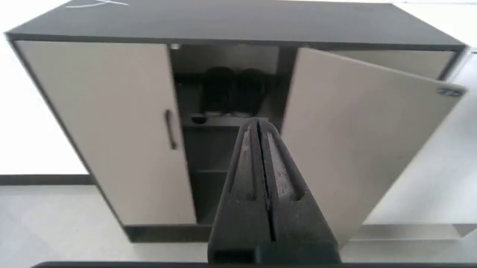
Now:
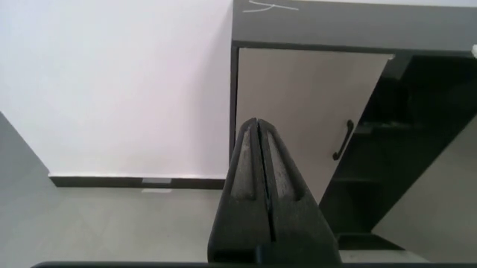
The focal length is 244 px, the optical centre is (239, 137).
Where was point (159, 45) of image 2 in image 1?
hidden
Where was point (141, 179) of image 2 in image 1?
[64, 174]
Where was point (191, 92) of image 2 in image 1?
hidden
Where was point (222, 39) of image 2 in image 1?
hidden
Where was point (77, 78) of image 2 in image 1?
out of view
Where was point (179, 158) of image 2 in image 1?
hidden
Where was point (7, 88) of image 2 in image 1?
out of view
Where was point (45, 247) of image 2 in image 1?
out of view
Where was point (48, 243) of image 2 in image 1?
out of view
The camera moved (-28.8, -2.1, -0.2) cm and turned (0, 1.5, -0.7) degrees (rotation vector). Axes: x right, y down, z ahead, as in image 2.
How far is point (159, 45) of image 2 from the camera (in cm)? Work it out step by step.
Same point in image 1: hidden, so can't triangulate
Depth ≈ 50.3 cm
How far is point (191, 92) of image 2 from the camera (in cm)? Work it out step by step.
Same point in image 1: hidden, so can't triangulate
Depth ≈ 58.3 cm
